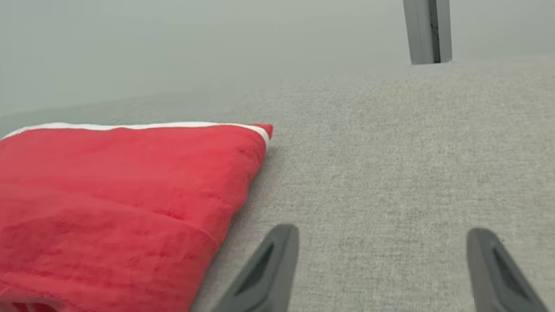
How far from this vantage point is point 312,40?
70.6 cm

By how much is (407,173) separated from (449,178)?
24mm

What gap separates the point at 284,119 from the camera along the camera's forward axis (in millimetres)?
329

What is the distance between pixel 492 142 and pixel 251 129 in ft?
0.455

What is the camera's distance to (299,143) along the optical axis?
28.9cm

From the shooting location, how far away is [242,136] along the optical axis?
0.257m

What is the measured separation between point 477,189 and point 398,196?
3.9cm

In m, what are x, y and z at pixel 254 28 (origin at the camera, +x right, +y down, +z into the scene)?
(-0.031, -0.196, 0.734)

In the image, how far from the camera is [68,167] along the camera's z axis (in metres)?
0.249

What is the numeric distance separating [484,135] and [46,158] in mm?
242

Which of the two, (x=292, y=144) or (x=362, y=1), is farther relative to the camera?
(x=362, y=1)

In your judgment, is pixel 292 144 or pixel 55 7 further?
pixel 55 7

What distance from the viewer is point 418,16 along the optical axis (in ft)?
2.050

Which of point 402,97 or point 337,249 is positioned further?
point 402,97

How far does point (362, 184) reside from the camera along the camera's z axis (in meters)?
0.230

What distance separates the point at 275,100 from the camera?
371mm

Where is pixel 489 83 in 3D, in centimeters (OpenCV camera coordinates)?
(15.3, -5.6, 30.1)
